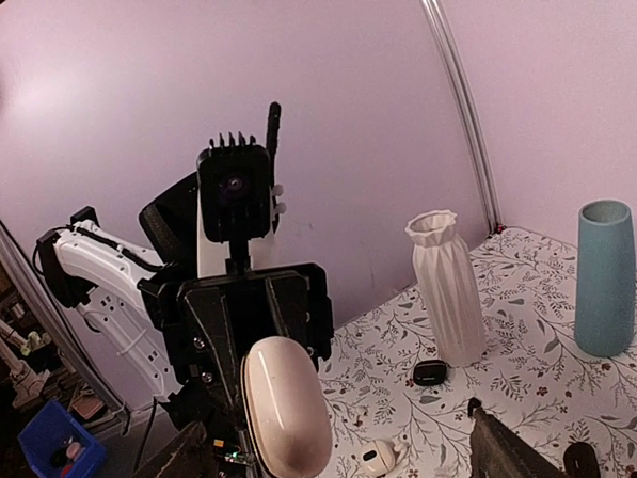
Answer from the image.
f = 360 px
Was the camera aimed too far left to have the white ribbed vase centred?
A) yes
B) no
A
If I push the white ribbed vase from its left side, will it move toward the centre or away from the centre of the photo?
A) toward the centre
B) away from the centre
B
